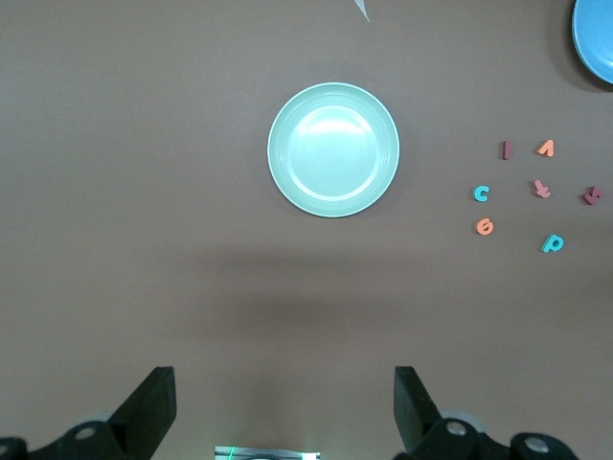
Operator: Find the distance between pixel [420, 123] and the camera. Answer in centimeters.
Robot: 57.1
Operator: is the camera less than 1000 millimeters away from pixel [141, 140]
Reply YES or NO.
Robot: YES.
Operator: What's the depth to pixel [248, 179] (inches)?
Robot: 23.1
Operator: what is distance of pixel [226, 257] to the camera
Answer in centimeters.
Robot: 61.1
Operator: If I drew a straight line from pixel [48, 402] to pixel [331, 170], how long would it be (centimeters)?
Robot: 65.3
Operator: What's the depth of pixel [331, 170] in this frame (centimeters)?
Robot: 57.6
